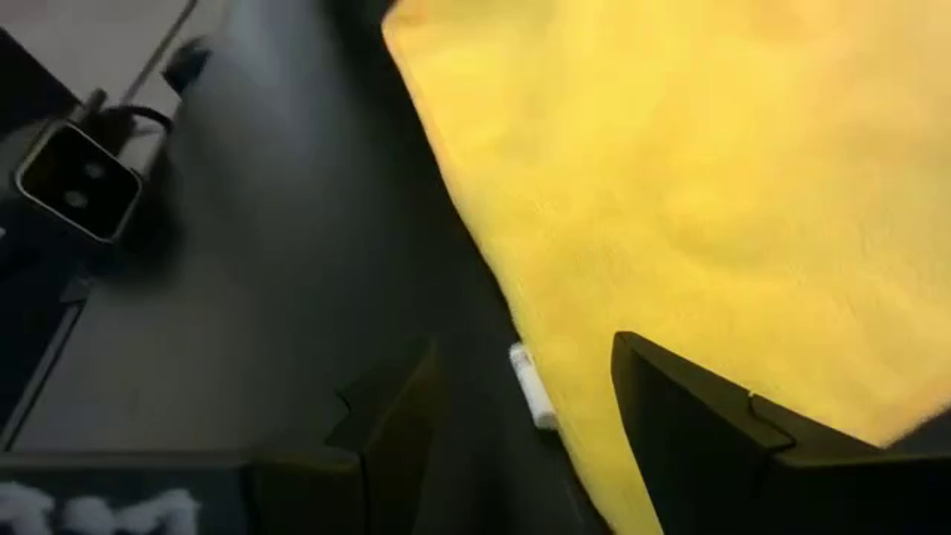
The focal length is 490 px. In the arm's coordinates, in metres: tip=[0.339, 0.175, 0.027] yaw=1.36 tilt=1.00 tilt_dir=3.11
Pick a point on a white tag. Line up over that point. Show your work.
White tag: pixel (531, 382)
Spot straight below the gripper: (545, 397)
Offset right in the picture: about -0.004 m
Offset up in the picture: about 0.005 m
Picture right, in the arm's axes = (cos(yaw), sin(yaw)) = (cos(1.36), sin(1.36)) = (0.209, 0.978)
Picture up, in the arm's axes = (-sin(yaw), cos(yaw)) = (-0.978, 0.209)
Move = offset right * picture right + offset up * picture up = -0.004 * (0.209, 0.978) + 0.005 * (-0.978, 0.209) = (-0.006, -0.003) m
Goal = tip + move = (0.339, 0.175) + (-0.006, -0.003) = (0.333, 0.172) m
Distance to move = sqrt((-0.006)^2 + (-0.003)^2) = 0.007 m
Already lined up (within 0.02 m)? 0.007 < 0.02, so yes
